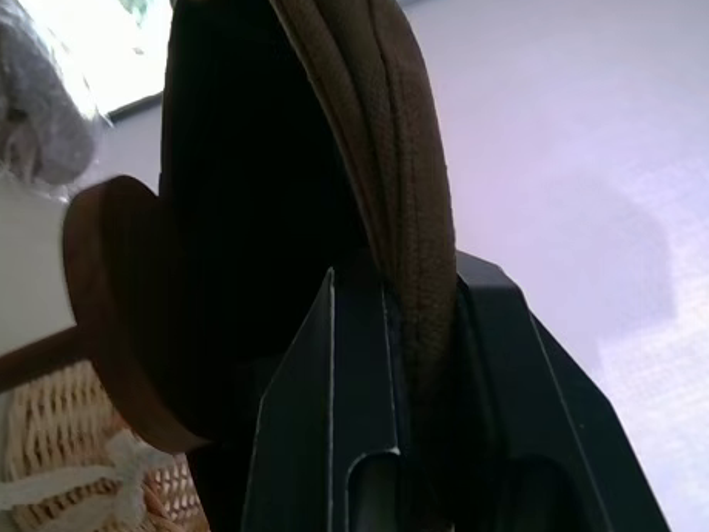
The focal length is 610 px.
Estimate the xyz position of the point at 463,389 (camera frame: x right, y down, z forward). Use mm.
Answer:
(12, 14, 71)

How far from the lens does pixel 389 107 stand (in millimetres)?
80

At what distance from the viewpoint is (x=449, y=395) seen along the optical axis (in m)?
0.073

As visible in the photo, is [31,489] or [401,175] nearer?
[401,175]

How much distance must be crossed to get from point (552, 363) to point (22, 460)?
411mm

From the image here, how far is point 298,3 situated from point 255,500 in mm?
66

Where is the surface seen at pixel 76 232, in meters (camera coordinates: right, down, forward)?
(-0.066, -0.008, 0.141)

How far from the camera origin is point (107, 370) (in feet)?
0.432

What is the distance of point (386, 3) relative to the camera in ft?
0.301

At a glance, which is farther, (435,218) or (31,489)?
(31,489)

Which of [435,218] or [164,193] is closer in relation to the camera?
[435,218]

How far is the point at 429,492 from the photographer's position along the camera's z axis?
7.3 centimetres

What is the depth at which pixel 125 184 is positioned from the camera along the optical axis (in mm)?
153

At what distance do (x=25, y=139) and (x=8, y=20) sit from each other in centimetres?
11.1

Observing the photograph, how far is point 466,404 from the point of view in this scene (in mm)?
69

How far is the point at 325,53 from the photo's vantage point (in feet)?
0.271

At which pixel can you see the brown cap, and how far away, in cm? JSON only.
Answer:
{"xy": [336, 63], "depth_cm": 8.2}

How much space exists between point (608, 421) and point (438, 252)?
0.026 metres
